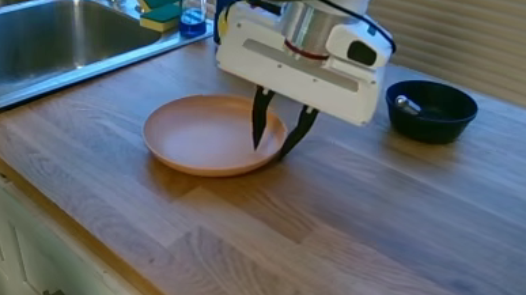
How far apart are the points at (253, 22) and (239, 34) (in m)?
0.02
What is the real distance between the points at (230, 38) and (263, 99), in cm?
8.7
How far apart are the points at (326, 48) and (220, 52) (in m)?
0.14
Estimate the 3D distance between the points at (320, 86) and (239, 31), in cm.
11.1
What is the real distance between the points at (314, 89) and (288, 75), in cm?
3.4
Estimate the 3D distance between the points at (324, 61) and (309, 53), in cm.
2.1
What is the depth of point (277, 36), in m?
0.60
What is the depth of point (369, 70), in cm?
57.1
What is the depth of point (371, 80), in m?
0.57
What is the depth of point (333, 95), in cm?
61.0
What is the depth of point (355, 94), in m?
0.60
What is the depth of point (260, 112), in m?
0.67
